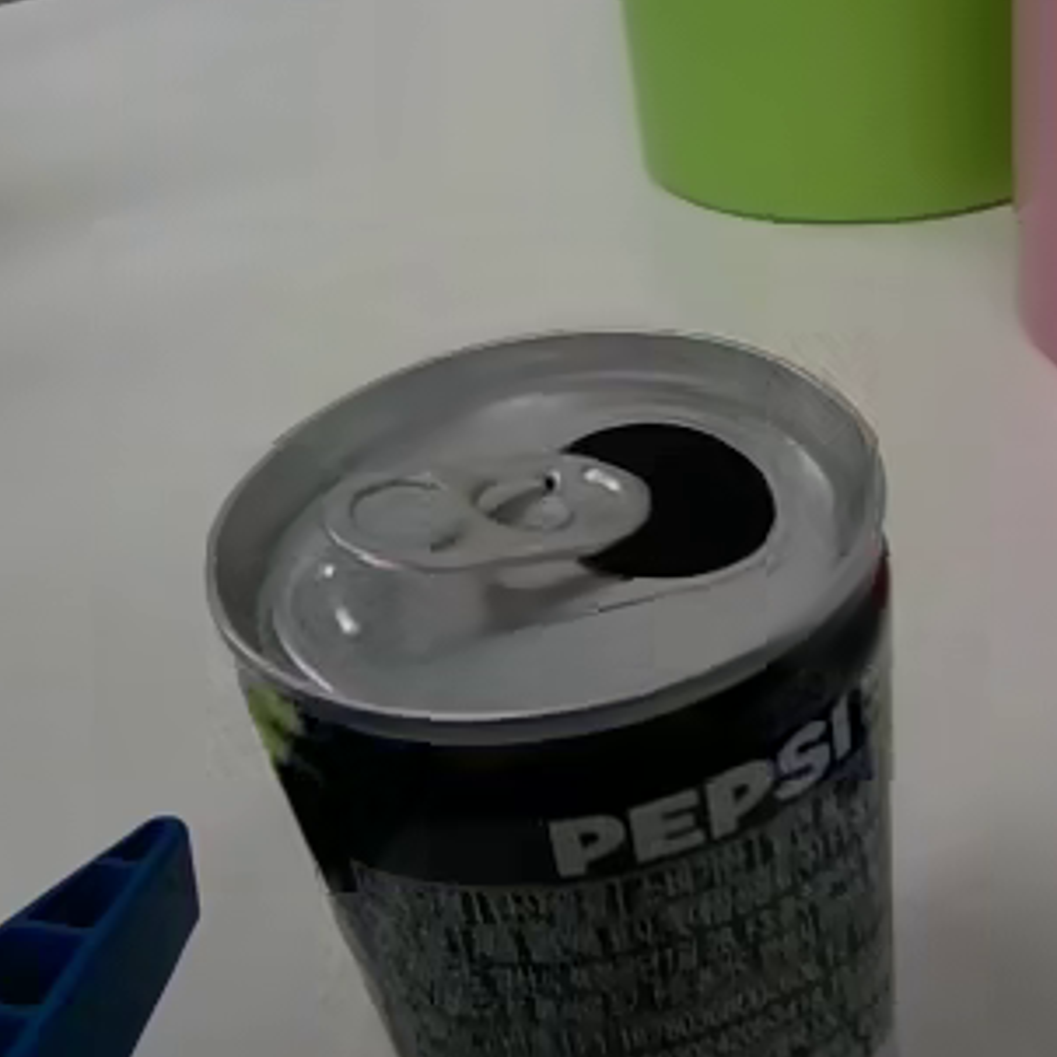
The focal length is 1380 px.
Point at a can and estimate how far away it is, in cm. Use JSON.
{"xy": [589, 736], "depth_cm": 8.9}
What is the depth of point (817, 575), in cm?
9.8
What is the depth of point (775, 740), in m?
0.094
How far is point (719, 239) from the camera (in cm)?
40.0
